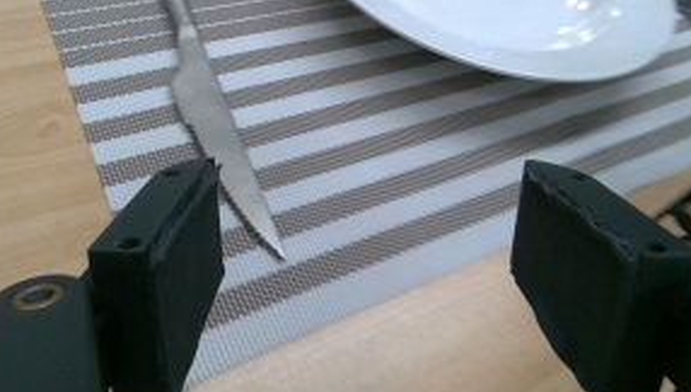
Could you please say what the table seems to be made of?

It seems to be made of light-coloured wood or a wood-look material.

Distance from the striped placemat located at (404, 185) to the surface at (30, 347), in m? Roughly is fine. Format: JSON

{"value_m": 0.18}

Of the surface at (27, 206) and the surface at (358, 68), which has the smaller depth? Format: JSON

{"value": "surface at (27, 206)"}

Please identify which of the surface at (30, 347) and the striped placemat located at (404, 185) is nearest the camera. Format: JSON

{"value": "surface at (30, 347)"}

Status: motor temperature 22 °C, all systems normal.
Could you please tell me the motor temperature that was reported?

22 °C

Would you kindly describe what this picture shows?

Two black gripper jaws are open above a table with a striped placemat, on which lie a serrated metal knife and a white dish.

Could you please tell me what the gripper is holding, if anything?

The gripper doesn't appear to be holding anything, as its jaws are open and apart.

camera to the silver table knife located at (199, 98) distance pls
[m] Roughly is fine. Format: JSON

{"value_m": 0.23}

